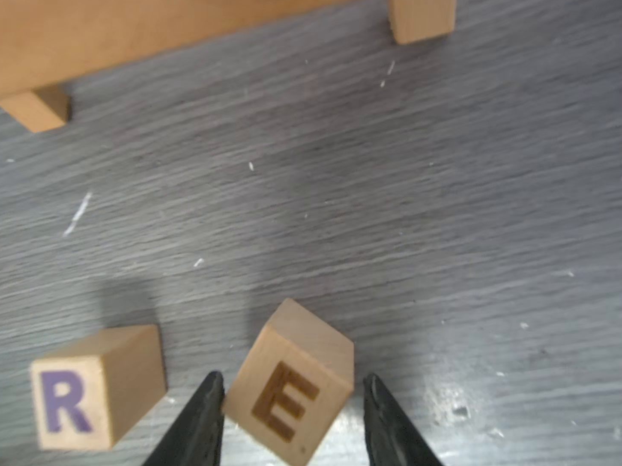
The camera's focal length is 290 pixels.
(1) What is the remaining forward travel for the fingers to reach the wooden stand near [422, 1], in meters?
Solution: About 0.039 meters, forward only.
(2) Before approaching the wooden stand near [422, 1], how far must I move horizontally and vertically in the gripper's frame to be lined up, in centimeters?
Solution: Move the gripper 3.3 centimeters to the right and 10.4 centimeters up.
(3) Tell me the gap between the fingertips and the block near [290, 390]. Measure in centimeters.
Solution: It measures 1.7 centimeters.
